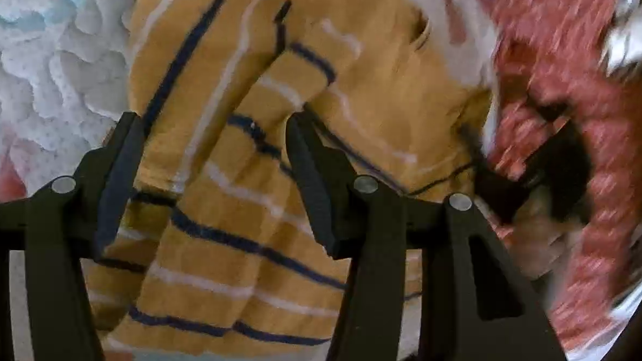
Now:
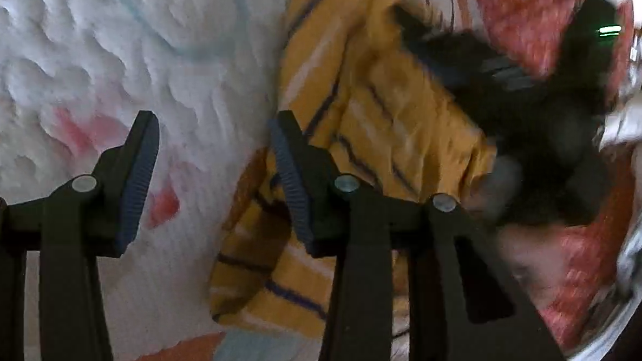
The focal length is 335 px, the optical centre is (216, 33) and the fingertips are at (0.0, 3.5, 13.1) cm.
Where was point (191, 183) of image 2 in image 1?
[35, 163]
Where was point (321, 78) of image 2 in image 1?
[177, 20]
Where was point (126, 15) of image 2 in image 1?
out of view
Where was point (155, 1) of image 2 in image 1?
out of view
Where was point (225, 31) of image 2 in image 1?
out of view
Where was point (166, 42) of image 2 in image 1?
out of view
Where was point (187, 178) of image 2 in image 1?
[30, 158]
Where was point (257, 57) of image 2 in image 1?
[106, 17]
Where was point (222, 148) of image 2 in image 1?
[65, 120]
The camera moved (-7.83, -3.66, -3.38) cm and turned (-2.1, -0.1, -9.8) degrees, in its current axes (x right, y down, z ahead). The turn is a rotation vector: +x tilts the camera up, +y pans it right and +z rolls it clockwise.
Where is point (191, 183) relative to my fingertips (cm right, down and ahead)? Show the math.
Match in image 1: (35, 163)
Lens distortion: too large to triangulate
Estimated depth ≈ 16.6 cm
Right of the camera ≈ -1.3 cm
Down from the camera ≈ 8.0 cm
Offset = (right, down, depth) - fingertips = (-1.3, 8.0, 16.6) - (0.0, 3.5, 13.1) = (-1.3, 4.5, 3.5) cm
Is that point where the fingertips would close? no
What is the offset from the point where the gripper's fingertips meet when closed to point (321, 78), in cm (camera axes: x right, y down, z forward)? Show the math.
Match in image 1: (177, 20)
Lens distortion: small
Without the rotation = (177, 20) rotated by (2.1, 0.1, 9.8) degrees = (181, 1)
Disparity in x = 181 - 321 = -140 px
Pixels from centre = 181 - 216 = -35 px
Depth = (focal length * move right - pixels from centre * move ahead) / disparity = (335 * (-7.83) - (-35) * (-3.38)) / (-140) = (-2623.05 - 118.3) / (-140) = -2741.35 / (-140) = 19.6 cm
Right of the camera ≈ 6.4 cm
Down from the camera ≈ 2.7 cm
Offset = (right, down, depth) - fingertips = (6.4, 2.7, 19.6) - (0.0, 3.5, 13.1) = (6.4, -0.8, 6.5) cm
Is that point where the fingertips would close? no
